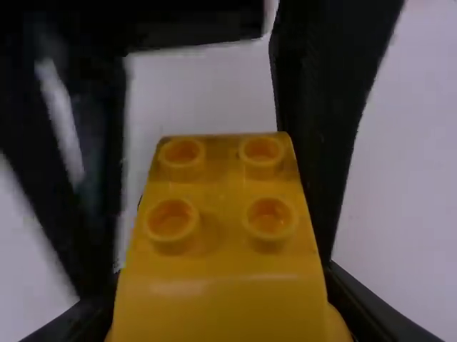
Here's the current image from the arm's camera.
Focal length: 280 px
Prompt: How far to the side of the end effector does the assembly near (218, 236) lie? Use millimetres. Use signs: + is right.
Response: -3

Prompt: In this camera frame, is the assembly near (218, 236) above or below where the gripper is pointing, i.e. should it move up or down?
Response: up

